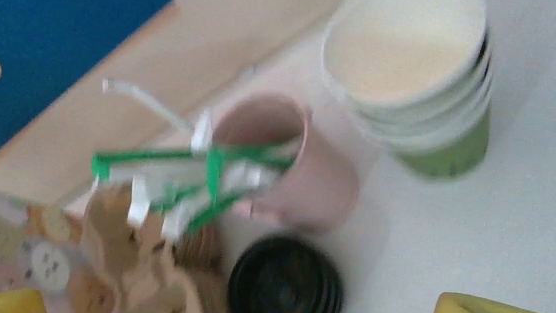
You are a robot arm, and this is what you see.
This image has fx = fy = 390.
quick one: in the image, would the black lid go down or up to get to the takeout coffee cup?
Up
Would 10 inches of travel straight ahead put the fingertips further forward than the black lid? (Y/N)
Y
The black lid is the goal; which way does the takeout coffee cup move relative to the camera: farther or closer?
Farther
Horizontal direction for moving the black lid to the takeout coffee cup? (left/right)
Right
